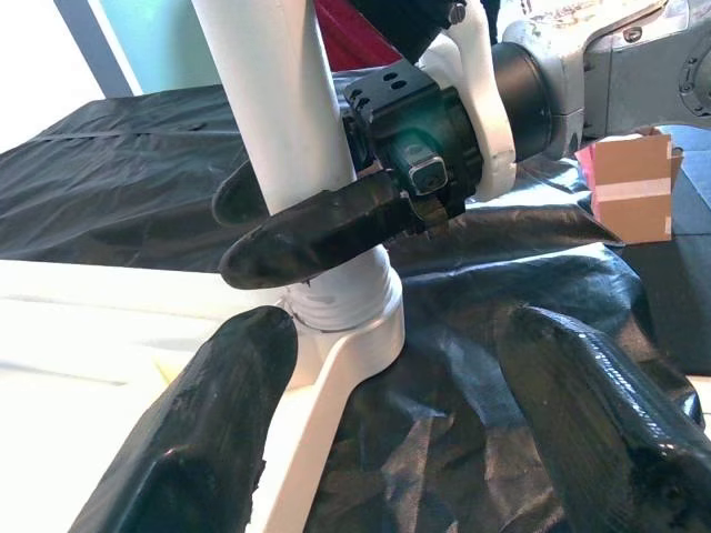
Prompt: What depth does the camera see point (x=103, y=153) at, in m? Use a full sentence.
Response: Point (x=103, y=153) is at a depth of 0.440 metres.

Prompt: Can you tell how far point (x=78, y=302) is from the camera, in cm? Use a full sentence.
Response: In this image, the depth of point (x=78, y=302) is roughly 25.1 centimetres.

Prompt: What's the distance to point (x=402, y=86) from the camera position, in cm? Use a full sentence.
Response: The distance between the lens and point (x=402, y=86) is 16.1 centimetres.

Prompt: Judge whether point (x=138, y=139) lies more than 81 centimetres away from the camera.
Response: No.

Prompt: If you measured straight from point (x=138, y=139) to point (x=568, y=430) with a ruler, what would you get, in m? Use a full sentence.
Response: Point (x=138, y=139) and point (x=568, y=430) are 0.490 metres apart.

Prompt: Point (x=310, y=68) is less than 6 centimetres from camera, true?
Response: No.

